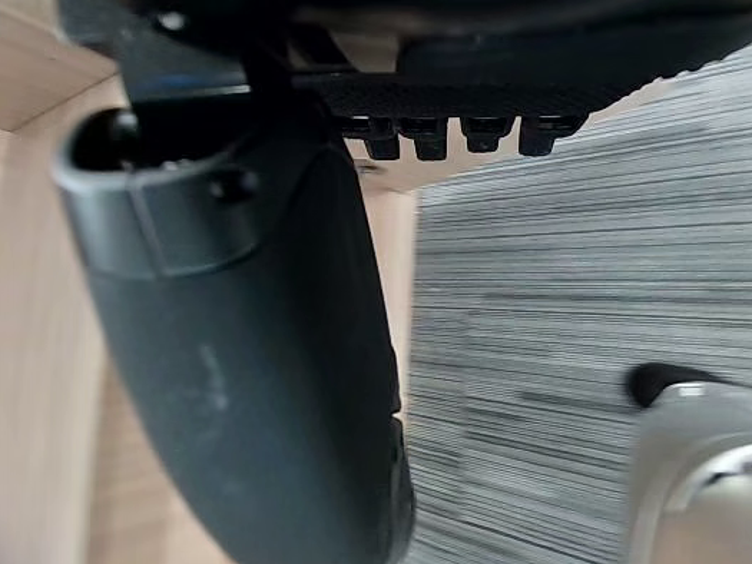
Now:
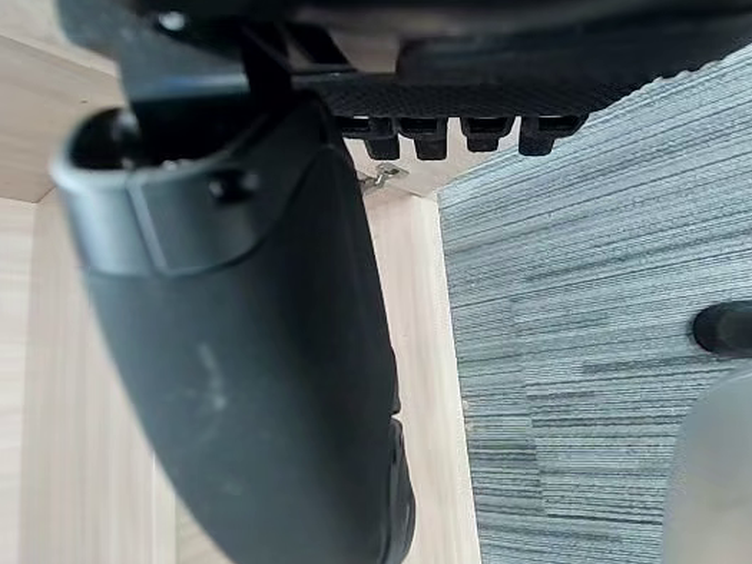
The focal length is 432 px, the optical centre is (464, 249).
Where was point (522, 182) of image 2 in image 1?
[499, 199]
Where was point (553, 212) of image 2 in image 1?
[522, 237]
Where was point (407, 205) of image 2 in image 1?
[383, 199]
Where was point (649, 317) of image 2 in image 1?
[588, 359]
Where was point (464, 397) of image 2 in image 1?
[410, 394]
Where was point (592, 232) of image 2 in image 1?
[554, 265]
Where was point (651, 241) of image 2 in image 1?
[605, 287]
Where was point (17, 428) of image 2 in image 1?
out of view
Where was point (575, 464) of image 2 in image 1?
[494, 480]
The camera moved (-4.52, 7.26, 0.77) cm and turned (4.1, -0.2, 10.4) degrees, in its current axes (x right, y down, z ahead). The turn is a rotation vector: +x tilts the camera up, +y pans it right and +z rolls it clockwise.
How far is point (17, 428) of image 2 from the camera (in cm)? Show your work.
In image 1: out of view, so can't triangulate
Depth ≈ 48.9 cm
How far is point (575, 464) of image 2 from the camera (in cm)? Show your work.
In image 1: (494, 480)
Lens distortion: small
Without the rotation = (494, 480) rotated by (-4.1, 0.2, -10.4) degrees = (543, 511)
Disparity in y = 511 - 464 = 47 px
Pixels from centre = 511 - 249 = 262 px
Depth = (focal length * move down - pixels from centre * move ahead) / disparity = (432 * 7.26 - 262 * 0.77) / 47 = (3136.32 - 201.74) / 47 = 2934.58 / 47 = 62.4 cm
